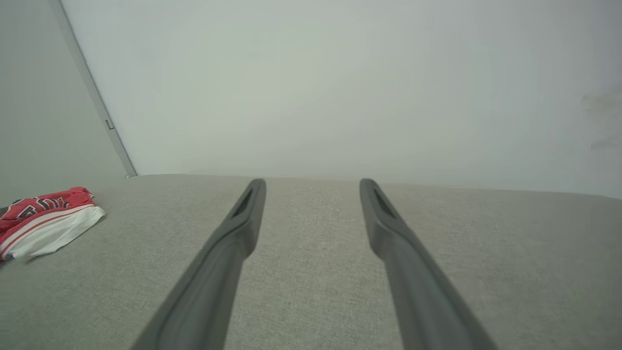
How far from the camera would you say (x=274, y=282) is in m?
0.25

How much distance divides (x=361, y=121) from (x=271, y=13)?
0.32 m

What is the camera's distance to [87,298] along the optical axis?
25.2cm

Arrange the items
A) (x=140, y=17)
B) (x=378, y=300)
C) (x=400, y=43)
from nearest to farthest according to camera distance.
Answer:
(x=378, y=300)
(x=400, y=43)
(x=140, y=17)

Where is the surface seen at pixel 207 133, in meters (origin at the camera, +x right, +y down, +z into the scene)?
(-0.320, -0.122, 0.738)

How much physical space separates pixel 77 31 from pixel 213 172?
2.067ft

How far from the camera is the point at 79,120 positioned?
75.3 cm

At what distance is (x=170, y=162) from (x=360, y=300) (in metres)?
0.85

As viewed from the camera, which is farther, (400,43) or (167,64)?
(167,64)

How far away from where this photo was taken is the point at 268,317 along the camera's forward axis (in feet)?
0.70

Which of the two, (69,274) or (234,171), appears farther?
(234,171)

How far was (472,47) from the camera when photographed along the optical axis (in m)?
0.45

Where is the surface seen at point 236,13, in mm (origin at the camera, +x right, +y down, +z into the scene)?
(-175, -380, 557)

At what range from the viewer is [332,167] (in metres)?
0.65

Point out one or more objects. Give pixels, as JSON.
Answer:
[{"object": "garment", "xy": [43, 223]}]

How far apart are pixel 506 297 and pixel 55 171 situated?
1087mm

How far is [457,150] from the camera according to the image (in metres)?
0.54

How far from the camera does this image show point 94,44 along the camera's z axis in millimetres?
724
